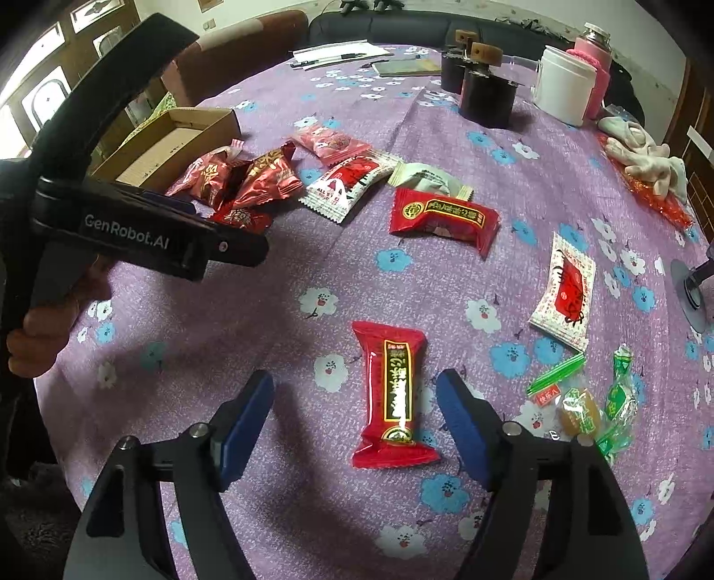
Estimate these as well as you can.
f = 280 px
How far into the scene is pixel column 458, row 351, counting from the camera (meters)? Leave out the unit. 0.125
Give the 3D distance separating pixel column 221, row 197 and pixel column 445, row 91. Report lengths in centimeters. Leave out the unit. 31.7
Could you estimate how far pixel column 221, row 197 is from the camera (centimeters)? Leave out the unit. 18.1
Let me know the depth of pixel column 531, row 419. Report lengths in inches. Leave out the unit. 4.1
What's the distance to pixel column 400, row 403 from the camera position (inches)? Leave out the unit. 4.0
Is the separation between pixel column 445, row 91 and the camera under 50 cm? Yes
